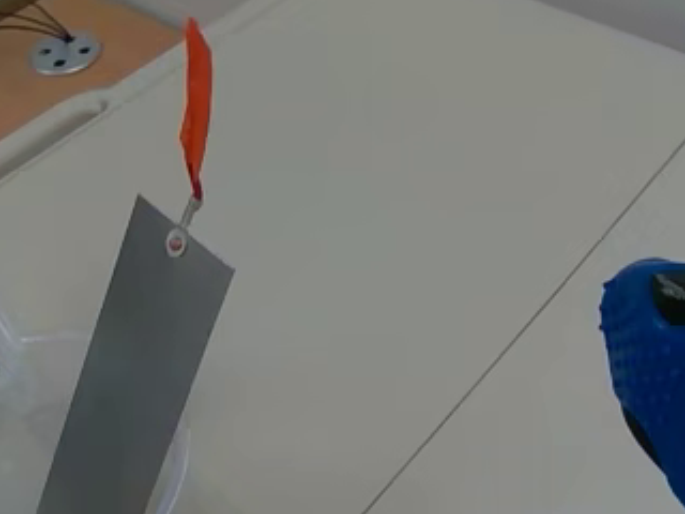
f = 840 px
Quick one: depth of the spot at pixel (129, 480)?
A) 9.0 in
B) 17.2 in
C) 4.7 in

A)

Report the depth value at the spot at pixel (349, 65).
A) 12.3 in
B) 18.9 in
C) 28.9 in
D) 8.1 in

B)

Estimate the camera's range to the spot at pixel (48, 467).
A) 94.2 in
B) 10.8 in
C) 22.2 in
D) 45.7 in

B)

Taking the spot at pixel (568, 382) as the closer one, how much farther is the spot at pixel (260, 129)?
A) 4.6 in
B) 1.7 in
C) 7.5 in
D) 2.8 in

A)

